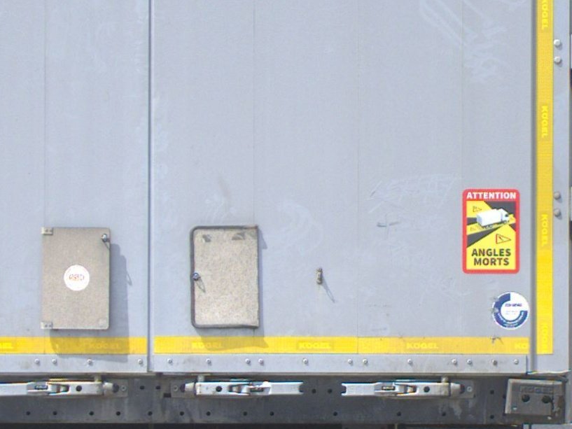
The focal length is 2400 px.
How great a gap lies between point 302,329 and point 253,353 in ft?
0.92

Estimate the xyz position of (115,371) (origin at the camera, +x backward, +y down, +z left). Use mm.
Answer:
(-7055, 459, 503)

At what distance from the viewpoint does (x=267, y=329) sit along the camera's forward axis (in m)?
7.31

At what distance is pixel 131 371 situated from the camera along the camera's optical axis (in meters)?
7.06

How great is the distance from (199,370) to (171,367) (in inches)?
3.7

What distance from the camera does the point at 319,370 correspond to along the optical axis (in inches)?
277

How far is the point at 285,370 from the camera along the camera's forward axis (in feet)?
23.1

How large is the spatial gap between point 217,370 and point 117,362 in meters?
0.30

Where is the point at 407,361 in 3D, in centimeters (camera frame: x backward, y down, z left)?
(-704, 43, -36)

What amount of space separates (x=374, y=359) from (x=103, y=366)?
2.63ft

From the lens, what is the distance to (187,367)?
7.05 meters

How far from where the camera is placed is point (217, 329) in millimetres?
7311

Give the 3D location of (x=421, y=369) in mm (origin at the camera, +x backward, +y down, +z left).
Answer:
(-7035, 454, -397)

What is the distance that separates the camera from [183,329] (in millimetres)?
7256

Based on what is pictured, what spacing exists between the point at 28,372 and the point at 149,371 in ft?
1.39

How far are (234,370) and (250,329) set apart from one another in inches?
10.6

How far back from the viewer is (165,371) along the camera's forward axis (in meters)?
7.12

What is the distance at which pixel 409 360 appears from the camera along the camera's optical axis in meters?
7.07
